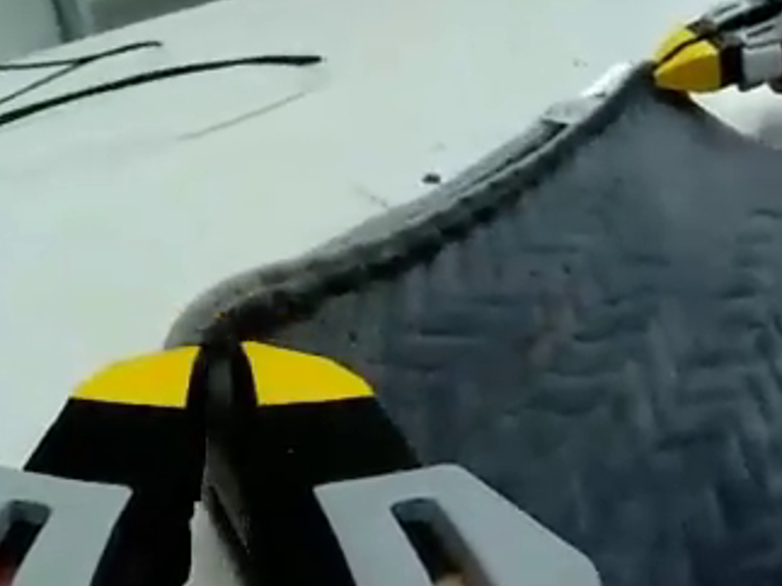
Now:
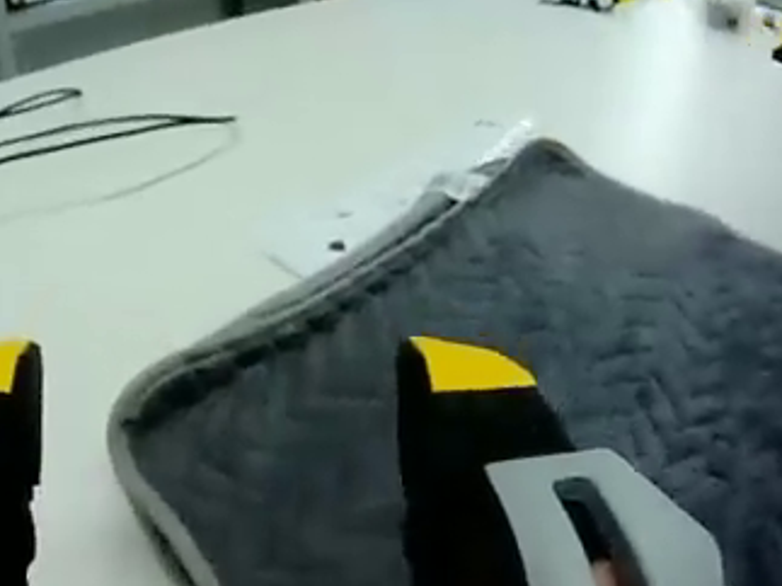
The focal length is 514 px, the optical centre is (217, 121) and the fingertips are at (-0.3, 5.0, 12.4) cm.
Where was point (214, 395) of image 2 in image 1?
[294, 326]
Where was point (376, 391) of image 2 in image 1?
[476, 329]
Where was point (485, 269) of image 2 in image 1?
[594, 201]
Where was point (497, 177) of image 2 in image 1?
[604, 105]
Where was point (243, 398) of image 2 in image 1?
[327, 331]
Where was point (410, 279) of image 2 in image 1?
[516, 207]
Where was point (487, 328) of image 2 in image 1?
[598, 262]
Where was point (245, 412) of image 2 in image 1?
[330, 347]
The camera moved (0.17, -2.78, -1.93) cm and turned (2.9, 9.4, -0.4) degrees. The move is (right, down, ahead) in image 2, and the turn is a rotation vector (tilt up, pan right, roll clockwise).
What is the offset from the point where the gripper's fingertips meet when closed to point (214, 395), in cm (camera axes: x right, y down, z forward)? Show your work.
Same point in image 1: (294, 326)
Lens distortion: too large to triangulate
Estimated depth ≈ 16.2 cm
Right of the camera ≈ -0.1 cm
Down from the camera ≈ 9.6 cm
From the fingertips = (right, down, depth) - fingertips = (-0.1, 9.6, 16.2) - (-0.3, 5.0, 12.4) = (0.2, 4.6, 3.8) cm
Between the fingers? no
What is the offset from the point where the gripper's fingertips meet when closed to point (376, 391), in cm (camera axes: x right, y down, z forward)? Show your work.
Same point in image 1: (476, 329)
Lens distortion: too large to triangulate
Estimated depth ≈ 17.1 cm
Right of the camera ≈ 6.1 cm
Down from the camera ≈ 10.3 cm
From the fingertips = (right, down, depth) - fingertips = (6.1, 10.3, 17.1) - (-0.3, 5.0, 12.4) = (6.4, 5.3, 4.7) cm
Between the fingers? no
